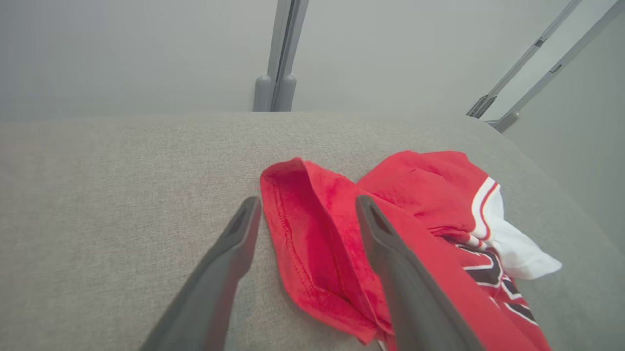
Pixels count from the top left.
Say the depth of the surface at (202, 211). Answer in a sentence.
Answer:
In camera coordinates, the surface at (202, 211) has a depth of 7.1 inches.
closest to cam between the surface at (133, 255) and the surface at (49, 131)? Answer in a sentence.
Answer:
The nearer to the camera, of the surface at (133, 255) and the surface at (49, 131), is the surface at (133, 255).
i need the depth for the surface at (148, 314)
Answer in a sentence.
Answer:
The estimated depth of the surface at (148, 314) from the camera is 5.2 inches.
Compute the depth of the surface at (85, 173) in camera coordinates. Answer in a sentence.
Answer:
From the lens, the surface at (85, 173) is about 6.8 inches away.
